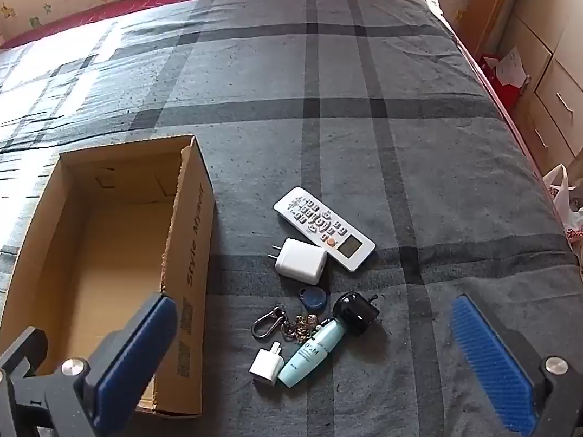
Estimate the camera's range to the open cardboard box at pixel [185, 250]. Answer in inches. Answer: Depth: 12.4 in.
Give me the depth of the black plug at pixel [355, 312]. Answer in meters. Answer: 0.326 m, roughly.
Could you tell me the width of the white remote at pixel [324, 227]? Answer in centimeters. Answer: I'd say 4.9 cm.
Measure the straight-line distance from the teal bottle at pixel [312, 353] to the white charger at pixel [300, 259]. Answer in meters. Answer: 0.109 m or so.
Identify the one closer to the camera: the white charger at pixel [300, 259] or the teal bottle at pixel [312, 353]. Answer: The teal bottle sits closer.
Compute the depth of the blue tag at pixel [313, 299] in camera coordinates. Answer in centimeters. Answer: That's 36.8 cm.
